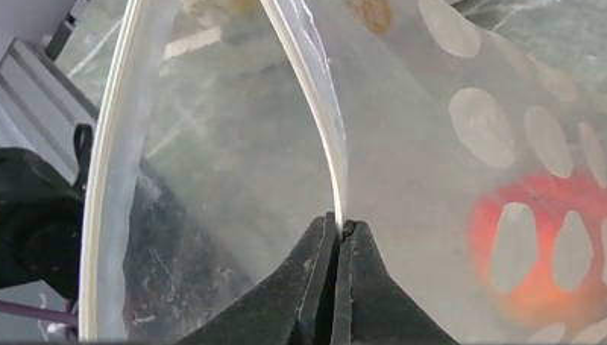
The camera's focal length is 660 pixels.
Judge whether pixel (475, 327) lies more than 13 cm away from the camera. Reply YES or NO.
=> YES
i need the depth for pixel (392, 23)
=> around 18.0 cm
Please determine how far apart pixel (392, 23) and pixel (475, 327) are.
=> around 8.8 cm
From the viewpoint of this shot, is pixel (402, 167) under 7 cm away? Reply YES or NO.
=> NO
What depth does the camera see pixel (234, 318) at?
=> around 9.0 cm
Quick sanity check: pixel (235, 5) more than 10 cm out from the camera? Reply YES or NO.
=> YES
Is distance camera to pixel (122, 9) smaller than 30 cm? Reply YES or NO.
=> NO
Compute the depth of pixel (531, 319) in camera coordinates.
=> around 20.8 cm
